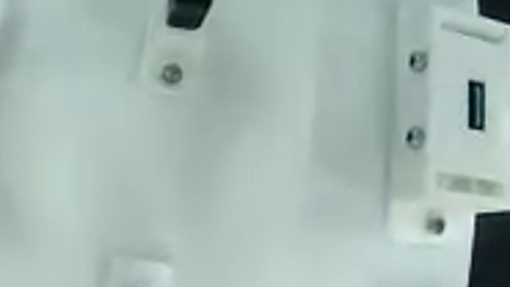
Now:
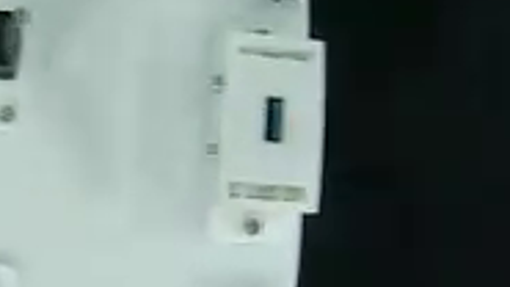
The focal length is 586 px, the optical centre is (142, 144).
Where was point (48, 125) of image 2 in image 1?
[211, 95]
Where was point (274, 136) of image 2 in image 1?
[477, 124]
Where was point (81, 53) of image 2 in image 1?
[254, 13]
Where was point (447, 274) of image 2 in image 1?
out of view
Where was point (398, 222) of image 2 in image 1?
out of view
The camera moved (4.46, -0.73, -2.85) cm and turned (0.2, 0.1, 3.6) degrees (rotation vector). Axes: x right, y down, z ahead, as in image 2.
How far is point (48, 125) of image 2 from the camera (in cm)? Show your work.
In image 1: (211, 95)
Lens distortion: small
With the camera's turn undone = (211, 95) rotated by (-0.2, -0.1, -3.6) degrees = (207, 93)
Parallax in x = 207 - 48 = 159 px
Pixels from centre = 207 - 142 = 65 px
Depth = (focal length * move right - pixels from centre * move ahead) / parallax = (586 * 4.46 - 65 * (-2.85)) / 159 = (2613.56 - (-185.25)) / 159 = 2798.81 / 159 = 17.6 cm
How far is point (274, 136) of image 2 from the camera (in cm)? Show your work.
In image 1: (477, 124)
Lens distortion: too large to triangulate
Depth by eye: about 15.2 cm
